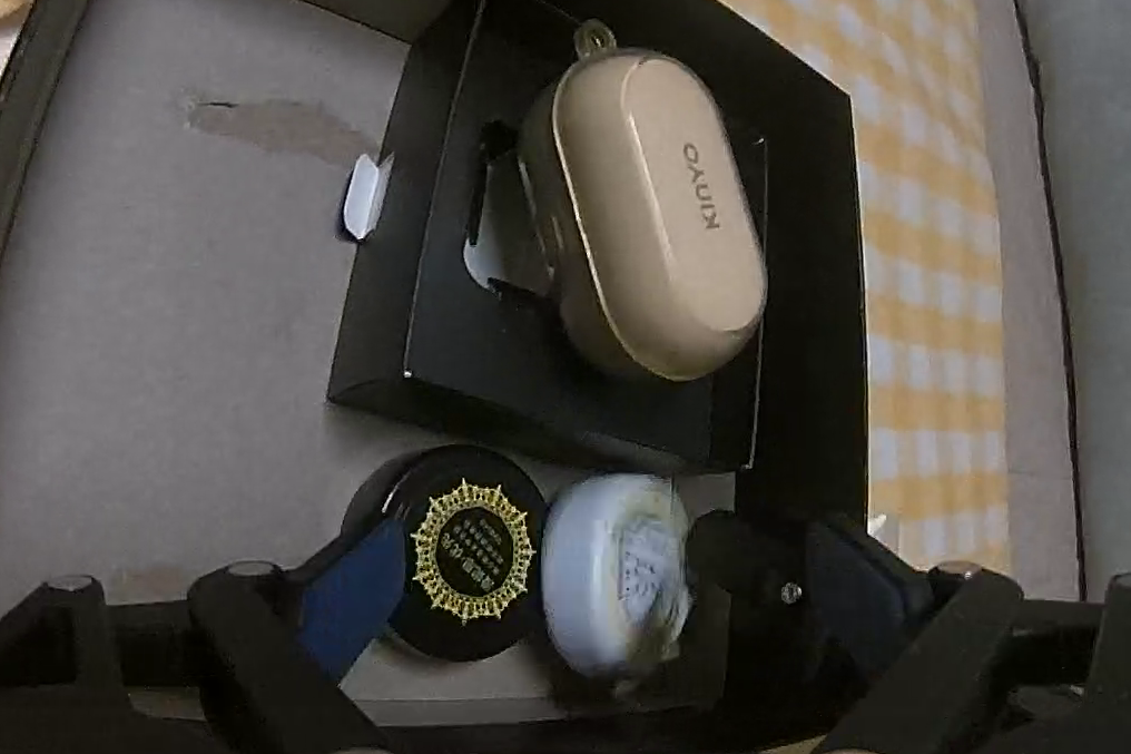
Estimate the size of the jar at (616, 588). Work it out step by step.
Real size ≈ 5.0 cm
Endpoints: (616, 473), (616, 684)
Apparent size = 684 - 473 = 211 px
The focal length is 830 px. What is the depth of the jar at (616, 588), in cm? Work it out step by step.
Distance from the camera = focal length · real size / apparent size = 830 · 5.0 / 211 = 19.7 cm
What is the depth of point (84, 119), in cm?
15.0
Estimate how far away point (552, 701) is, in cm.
20.2
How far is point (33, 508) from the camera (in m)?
0.133
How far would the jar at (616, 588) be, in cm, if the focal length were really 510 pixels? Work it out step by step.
Distance from the camera = focal length · real size / apparent size = 510 · 5.0 / 211 = 12.1 cm
